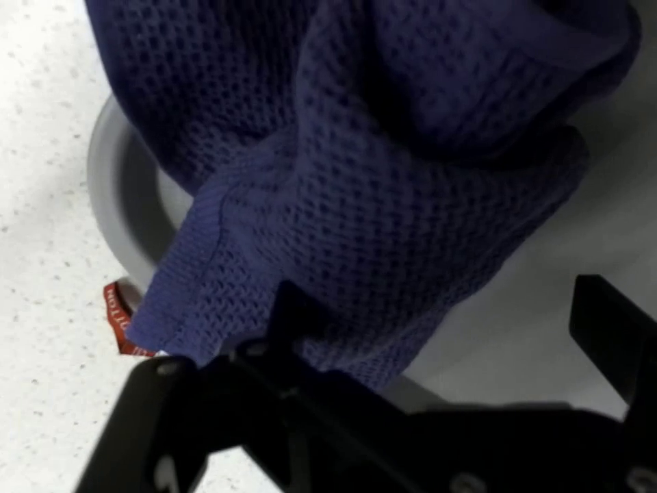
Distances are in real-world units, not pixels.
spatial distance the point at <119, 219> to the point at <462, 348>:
160 mm.
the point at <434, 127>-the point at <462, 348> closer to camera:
The point at <434, 127>.
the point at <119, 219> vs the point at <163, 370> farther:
The point at <119, 219>.
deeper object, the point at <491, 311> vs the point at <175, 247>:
The point at <491, 311>.
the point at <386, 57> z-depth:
108 mm.
